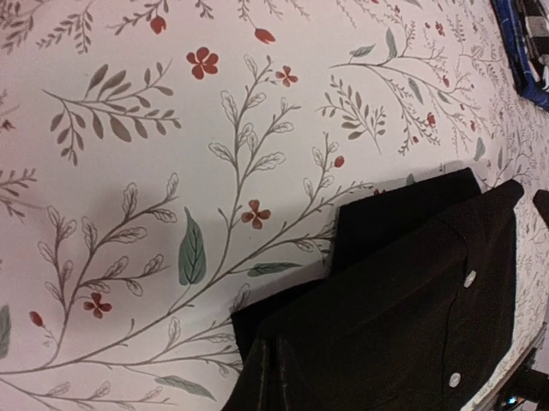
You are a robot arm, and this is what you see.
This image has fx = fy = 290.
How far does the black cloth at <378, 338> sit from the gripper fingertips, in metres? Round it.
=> 0.09 metres
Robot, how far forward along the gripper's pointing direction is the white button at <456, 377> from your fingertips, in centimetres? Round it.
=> 4 centimetres
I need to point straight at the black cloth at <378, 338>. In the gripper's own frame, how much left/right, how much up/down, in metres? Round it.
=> 0.06 metres to the right, 0.05 metres down
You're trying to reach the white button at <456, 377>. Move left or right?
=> right
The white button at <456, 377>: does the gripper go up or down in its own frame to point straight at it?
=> down
